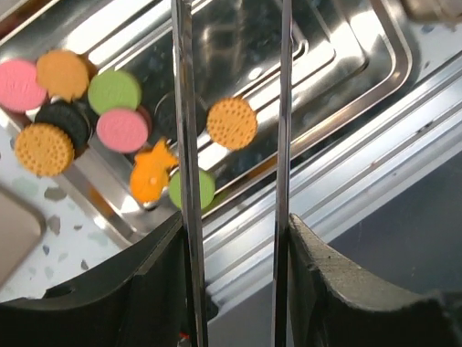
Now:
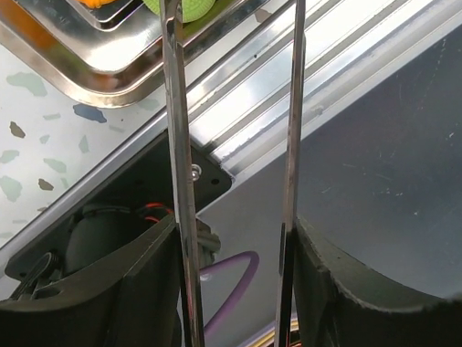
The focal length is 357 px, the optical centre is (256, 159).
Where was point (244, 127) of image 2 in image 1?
[229, 272]
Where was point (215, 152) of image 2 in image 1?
[208, 288]
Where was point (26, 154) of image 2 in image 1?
hidden
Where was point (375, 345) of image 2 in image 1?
on the gripper
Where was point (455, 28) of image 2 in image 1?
[367, 215]
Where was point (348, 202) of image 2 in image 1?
hidden
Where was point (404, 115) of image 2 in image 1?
hidden
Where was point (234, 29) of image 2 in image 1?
[224, 213]
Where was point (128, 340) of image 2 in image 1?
on the gripper
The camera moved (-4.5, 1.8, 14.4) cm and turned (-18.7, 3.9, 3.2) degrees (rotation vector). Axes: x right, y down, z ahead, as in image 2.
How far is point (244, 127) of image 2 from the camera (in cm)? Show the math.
Same point in image 1: (229, 272)
Lens distortion: small
Without the rotation = (229, 272) rotated by (18.7, -3.9, -3.2) degrees = (209, 154)
Parallax in x = 209 − 244 = -35 px
Pixels from centre = 209 − 256 = -47 px
Depth = (focal length × move right − pixels from centre × move ahead) ÷ parallax = (357 × (-4.5) − (-47) × 14.4) ÷ (-35) = (-1606.5 − (-676.8)) ÷ (-35) = -929.7 ÷ (-35) = 26.6 cm
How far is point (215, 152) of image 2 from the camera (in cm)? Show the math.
Same point in image 1: (208, 288)
Lens distortion: small
Without the rotation = (208, 288) rotated by (18.7, -3.9, -3.2) degrees = (190, 170)
Parallax in x = 190 − 215 = -25 px
Pixels from centre = 190 − 256 = -66 px
Depth = (focal length × move right − pixels from centre × move ahead) ÷ parallax = (357 × (-4.5) − (-66) × 14.4) ÷ (-25) = (-1606.5 − (-950.4)) ÷ (-25) = -656.1 ÷ (-25) = 26.2 cm
